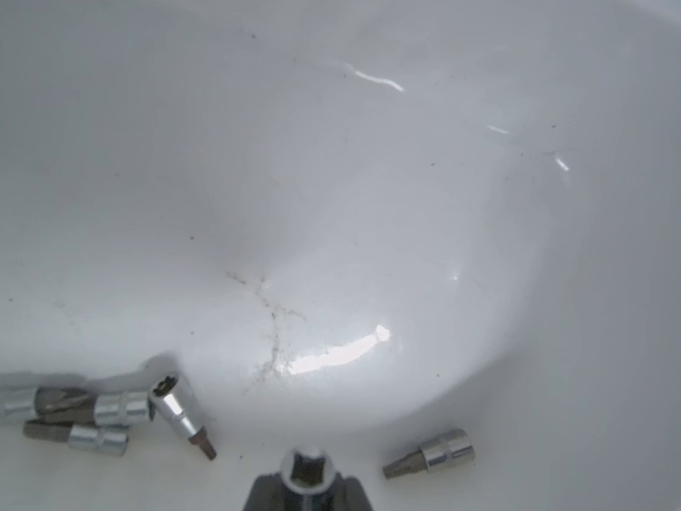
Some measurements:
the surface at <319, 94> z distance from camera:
0.12m.
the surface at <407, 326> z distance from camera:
0.15m.
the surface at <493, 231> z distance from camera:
0.15m.
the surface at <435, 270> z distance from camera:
0.15m.
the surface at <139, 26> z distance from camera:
0.10m.
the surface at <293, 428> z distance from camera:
0.15m.
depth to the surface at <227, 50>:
0.11m.
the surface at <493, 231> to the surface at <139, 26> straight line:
0.13m.
